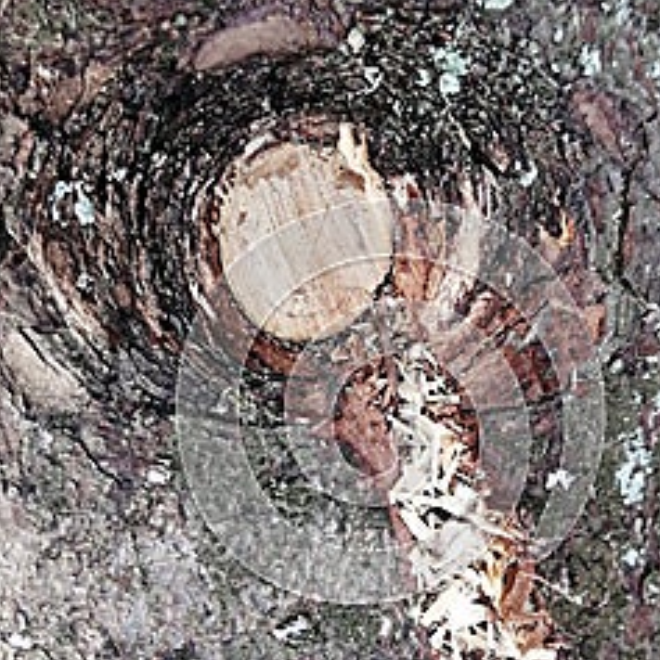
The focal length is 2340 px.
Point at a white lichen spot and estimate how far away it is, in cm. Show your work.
Location: (633, 469)
Edges: (630, 505), (639, 433)
Apparent span = √((639 − 630)² + (505 − 433)²) = 73 px
Physical span ≈ 1.6 cm
Distance from the camera = focal length × physical span ÷ apparent span = 2340 × 1.6 ÷ 73 = 51.3 cm
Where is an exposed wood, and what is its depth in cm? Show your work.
Location: (304, 238)
Edges: (296, 341), (313, 148)
Apparent span = √((313 − 296)² + (341 − 148)²) = 194 px
Physical span ≈ 4.0 cm
Distance from the camera = focal length × physical span ÷ apparent span = 2340 × 4.0 ÷ 194 = 48.2 cm
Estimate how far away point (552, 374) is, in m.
0.509
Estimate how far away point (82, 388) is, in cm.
48.8
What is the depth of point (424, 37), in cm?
49.1
